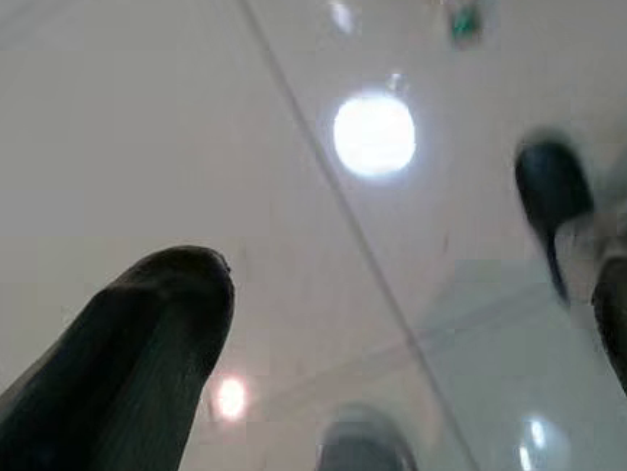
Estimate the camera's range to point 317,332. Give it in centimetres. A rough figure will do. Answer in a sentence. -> The camera sees point 317,332 at a depth of 73cm.
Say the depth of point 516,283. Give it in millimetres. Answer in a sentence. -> Point 516,283 lies at roughly 640mm from the camera.
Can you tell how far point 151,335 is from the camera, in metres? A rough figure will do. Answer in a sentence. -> The distance from the camera to point 151,335 is 0.07m.
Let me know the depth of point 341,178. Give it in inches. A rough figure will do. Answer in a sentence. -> The depth of point 341,178 is 27in.
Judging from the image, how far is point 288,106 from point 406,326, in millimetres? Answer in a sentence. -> The distance from point 288,106 to point 406,326 is 292mm.
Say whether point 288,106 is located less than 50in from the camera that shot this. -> yes
